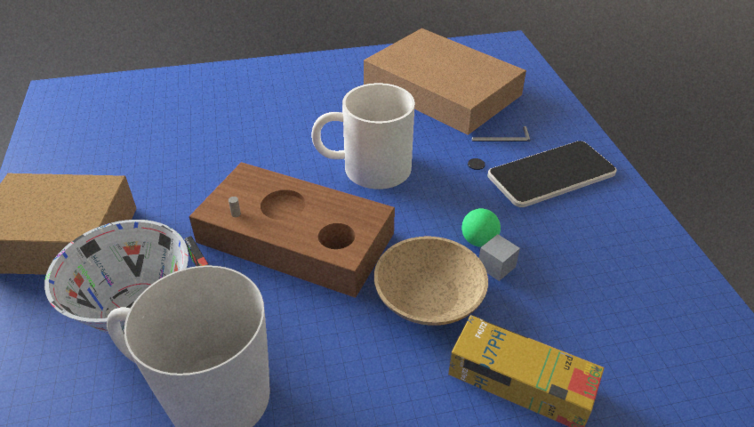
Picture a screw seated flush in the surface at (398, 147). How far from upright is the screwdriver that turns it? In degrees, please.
90
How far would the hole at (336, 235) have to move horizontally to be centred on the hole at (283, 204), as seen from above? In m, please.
0.074
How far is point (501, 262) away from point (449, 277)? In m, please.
0.053
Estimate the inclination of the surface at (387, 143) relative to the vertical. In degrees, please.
0
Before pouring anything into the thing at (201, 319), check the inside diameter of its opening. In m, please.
0.097
